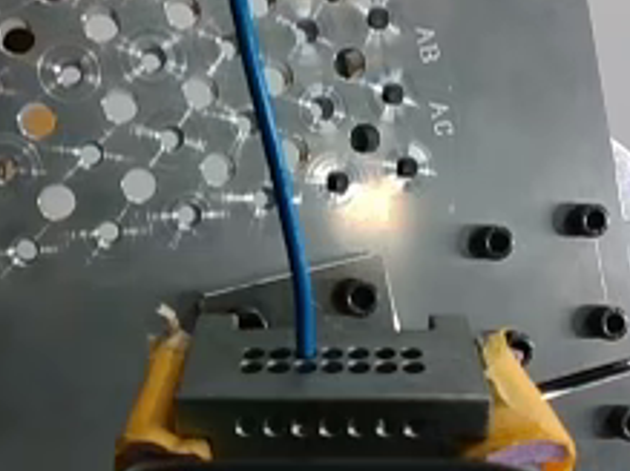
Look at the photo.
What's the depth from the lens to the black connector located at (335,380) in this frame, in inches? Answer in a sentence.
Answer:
The camera sees the black connector located at (335,380) at a depth of 4.5 inches.
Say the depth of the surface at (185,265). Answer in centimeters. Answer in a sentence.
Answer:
The surface at (185,265) lies at roughly 21.8 centimeters from the camera.
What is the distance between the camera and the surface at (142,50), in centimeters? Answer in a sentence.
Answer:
The surface at (142,50) lies at roughly 21.4 centimeters from the camera.
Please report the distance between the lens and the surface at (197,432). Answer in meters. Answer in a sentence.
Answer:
The distance between the lens and the surface at (197,432) is 0.113 meters.
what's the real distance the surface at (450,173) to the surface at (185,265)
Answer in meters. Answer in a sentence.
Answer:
Going straight from the surface at (450,173) to the surface at (185,265) covers 0.076 meters.
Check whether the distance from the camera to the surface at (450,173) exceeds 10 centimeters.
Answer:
Yes.
